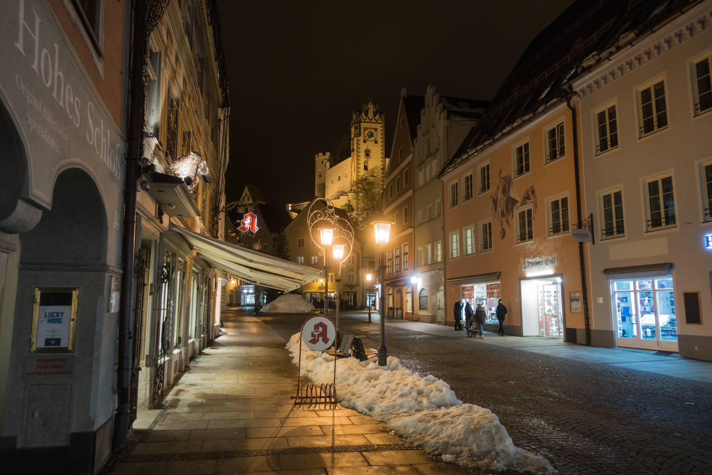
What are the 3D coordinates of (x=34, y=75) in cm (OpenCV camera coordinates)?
(-215, -108, 333)

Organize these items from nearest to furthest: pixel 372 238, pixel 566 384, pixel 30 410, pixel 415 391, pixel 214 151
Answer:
pixel 30 410 → pixel 415 391 → pixel 566 384 → pixel 214 151 → pixel 372 238

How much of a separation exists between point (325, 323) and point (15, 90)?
5.87m

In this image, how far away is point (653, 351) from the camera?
16156mm

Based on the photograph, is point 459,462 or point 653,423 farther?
point 653,423

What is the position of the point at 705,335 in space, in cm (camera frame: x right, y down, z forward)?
(992, 278, 1418)

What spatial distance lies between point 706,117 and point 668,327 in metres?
6.55

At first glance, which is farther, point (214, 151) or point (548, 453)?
point (214, 151)

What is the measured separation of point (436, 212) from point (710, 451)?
28.4m

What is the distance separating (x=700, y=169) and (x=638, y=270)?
3621 mm

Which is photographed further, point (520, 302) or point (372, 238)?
point (372, 238)

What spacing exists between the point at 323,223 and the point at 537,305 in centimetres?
1199

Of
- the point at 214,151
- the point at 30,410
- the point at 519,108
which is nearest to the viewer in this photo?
the point at 30,410

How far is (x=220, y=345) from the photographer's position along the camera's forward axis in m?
18.9

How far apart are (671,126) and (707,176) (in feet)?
6.56

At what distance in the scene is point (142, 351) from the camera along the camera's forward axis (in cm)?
831

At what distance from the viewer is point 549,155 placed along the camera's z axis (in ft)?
71.4

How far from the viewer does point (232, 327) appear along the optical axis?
96.6 feet

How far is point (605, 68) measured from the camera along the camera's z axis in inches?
714

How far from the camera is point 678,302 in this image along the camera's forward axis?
49.6ft

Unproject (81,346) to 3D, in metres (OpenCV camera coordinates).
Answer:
(-2.86, 1.13, 5.21)

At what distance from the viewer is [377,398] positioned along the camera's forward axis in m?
7.98

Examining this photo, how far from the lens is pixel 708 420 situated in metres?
7.46
